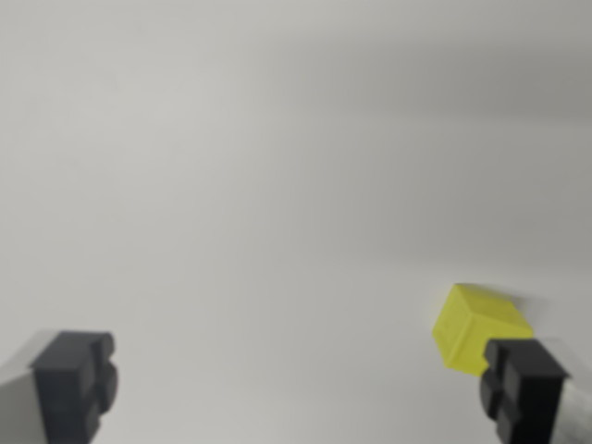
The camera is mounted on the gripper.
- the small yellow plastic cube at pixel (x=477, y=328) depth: 38 cm.
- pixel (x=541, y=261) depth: 41 cm.
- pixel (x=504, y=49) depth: 36 cm.
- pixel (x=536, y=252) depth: 41 cm.
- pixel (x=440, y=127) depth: 38 cm.
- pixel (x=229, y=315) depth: 44 cm.
